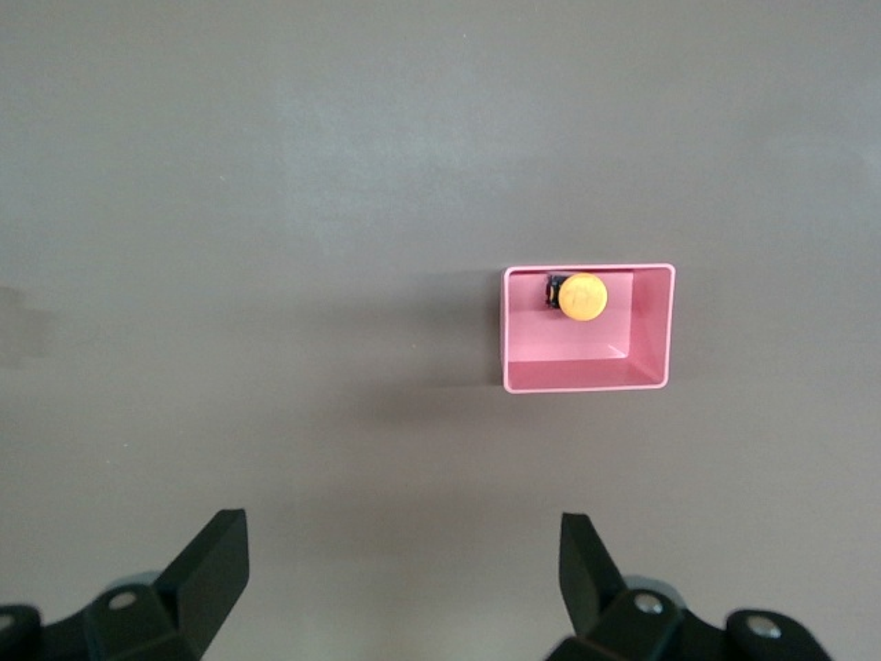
[request] How wide is the yellow button at <582, 299>, for grasping purposes in centimeters?
[reply] About 3.8 centimetres
[request] What's the z-distance of the pink bin at <552, 351> from the camera in centimeters?
[reply] About 52.5 centimetres
[request] Please estimate how far the yellow button at <582, 299> lies from the pink bin at <552, 351>. Answer in centimeters.
[reply] About 10.3 centimetres
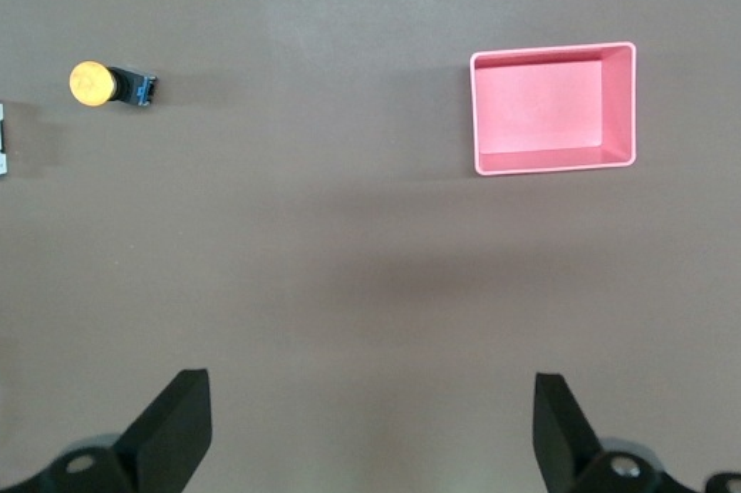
[request] What's the z-distance of the yellow button at <91, 83> from the camera in centimeters?
[reply] About 48.0 centimetres
[request] Please estimate how far the yellow button at <91, 83> lies from the pink bin at <555, 109>. Answer in centimeters.
[reply] About 43.1 centimetres
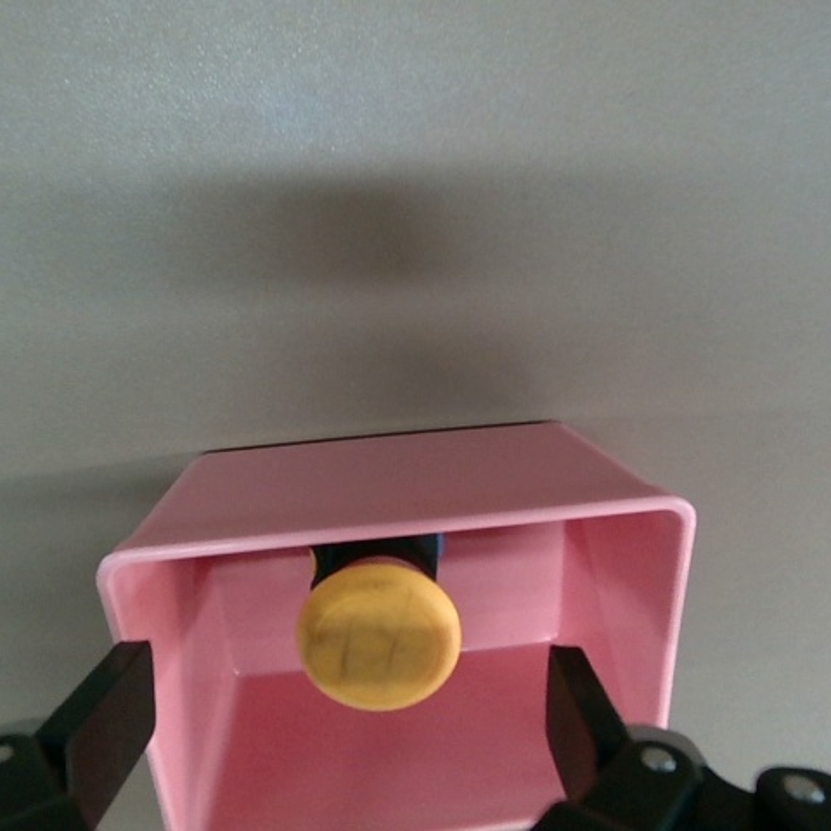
[request] What's the z-distance of the yellow button at <380, 631> from the camera in centimeters?
[reply] About 15.2 centimetres
[request] Please estimate how far the pink bin at <566, 549> lies from the yellow button at <380, 631>. Answer in centimeters.
[reply] About 11.3 centimetres
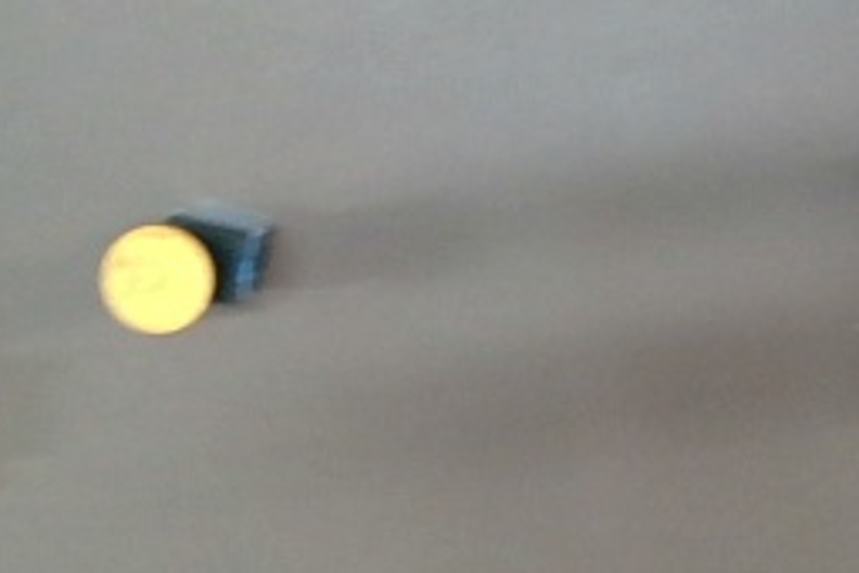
[request] What's the z-distance of the yellow button at <160, 271> from the camera in centimeters?
[reply] About 46.2 centimetres
